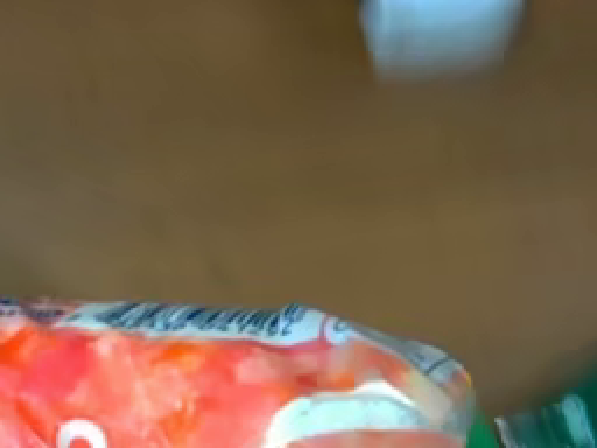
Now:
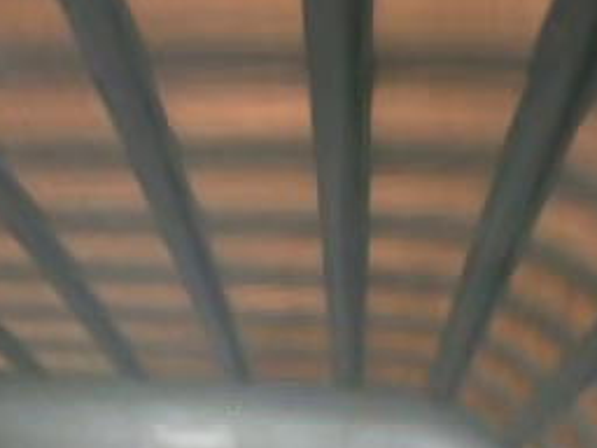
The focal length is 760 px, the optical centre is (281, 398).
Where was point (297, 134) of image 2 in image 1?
out of view
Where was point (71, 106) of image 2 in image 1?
out of view
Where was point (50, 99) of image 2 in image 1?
out of view
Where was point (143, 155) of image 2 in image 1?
out of view
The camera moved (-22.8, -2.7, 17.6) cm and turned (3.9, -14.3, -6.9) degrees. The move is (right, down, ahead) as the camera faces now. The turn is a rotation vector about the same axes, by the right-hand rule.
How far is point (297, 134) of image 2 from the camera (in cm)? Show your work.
Match in image 1: out of view, so can't triangulate
Depth by eye ≈ 13.0 cm
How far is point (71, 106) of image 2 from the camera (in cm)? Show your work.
Match in image 1: out of view, so can't triangulate
Depth by eye ≈ 12.7 cm
